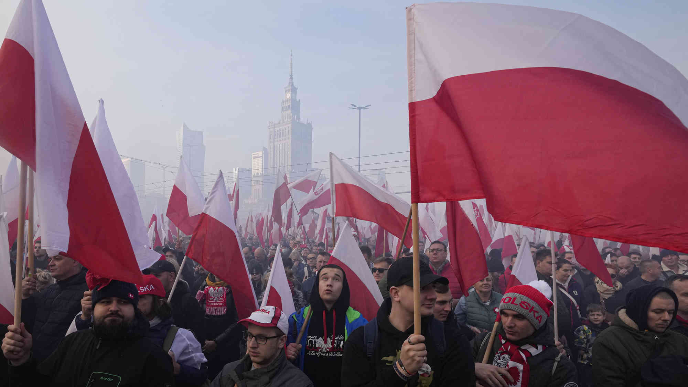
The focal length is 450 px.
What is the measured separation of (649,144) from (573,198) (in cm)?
46

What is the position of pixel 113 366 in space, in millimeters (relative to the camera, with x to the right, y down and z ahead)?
(-1515, 1139, 2975)

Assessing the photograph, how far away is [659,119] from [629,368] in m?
1.90

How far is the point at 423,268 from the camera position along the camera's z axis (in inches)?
116

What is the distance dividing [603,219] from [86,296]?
12.3 ft

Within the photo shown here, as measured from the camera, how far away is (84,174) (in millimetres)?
3186

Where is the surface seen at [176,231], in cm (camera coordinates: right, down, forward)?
(-659, 149, 1788)

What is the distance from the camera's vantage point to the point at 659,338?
3.31m

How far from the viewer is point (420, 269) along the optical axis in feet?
9.64

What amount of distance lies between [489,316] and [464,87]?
361 cm

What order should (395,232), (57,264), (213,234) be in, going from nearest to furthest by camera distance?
(57,264), (213,234), (395,232)

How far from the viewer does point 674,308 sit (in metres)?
3.32

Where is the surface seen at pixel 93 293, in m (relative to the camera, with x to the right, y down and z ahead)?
(-1.81, 0.72, 3.26)

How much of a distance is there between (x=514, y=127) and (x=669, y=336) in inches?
84.1

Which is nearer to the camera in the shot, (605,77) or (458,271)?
(605,77)

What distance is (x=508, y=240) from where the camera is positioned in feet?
36.9

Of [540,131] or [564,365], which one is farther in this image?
[564,365]

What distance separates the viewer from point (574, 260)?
11.3 metres

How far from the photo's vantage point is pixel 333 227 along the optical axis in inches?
256

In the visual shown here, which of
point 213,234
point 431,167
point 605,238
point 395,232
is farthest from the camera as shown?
point 395,232

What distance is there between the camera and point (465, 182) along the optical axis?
272 centimetres

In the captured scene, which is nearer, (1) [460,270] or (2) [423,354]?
(2) [423,354]

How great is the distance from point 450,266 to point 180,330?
15.1 feet
